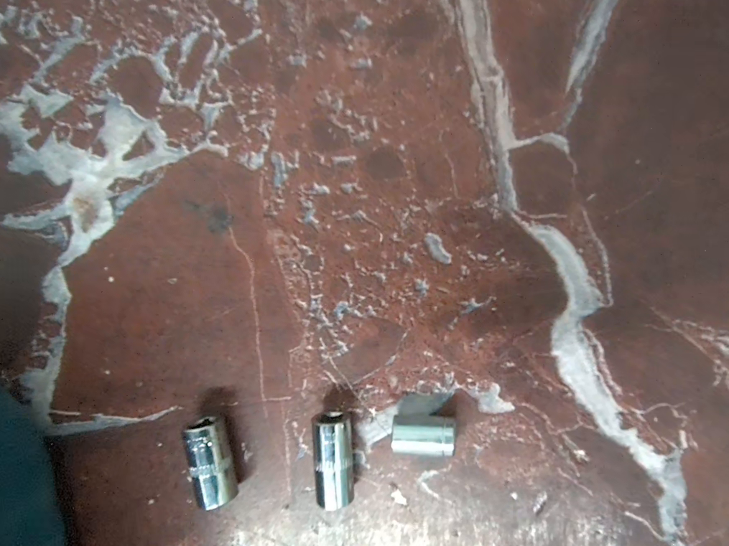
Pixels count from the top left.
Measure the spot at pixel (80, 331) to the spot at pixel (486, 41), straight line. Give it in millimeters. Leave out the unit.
153
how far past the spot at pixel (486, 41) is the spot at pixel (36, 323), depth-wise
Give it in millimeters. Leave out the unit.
39
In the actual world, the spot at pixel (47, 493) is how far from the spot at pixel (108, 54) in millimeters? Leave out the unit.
130
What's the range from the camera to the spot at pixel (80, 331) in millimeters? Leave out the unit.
172
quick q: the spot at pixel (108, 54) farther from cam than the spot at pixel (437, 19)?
Yes.
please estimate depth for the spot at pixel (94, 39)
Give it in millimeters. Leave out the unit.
162
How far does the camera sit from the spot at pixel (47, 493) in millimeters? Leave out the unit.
168
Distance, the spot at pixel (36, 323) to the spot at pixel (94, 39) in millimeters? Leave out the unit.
86
